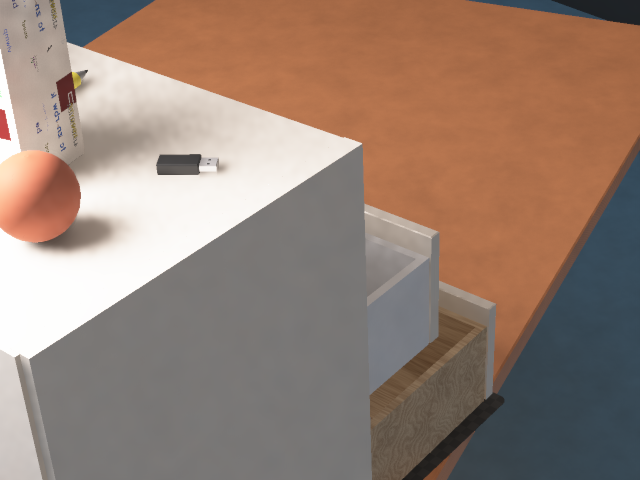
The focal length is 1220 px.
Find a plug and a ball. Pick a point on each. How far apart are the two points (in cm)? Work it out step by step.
Plug: at (185, 164), depth ≈ 82.3 cm
Ball: at (37, 196), depth ≈ 73.0 cm
Gap across the image ≈ 8.2 cm
Depth gap = 82.3 - 73.0 = 9.3 cm
Straight-line distance = √(gap across the image² + depth gap²) = √(8.2² + 9.3²) = 12.4 cm
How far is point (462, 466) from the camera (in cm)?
208.0
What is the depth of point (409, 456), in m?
1.131
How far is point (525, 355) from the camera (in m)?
2.324
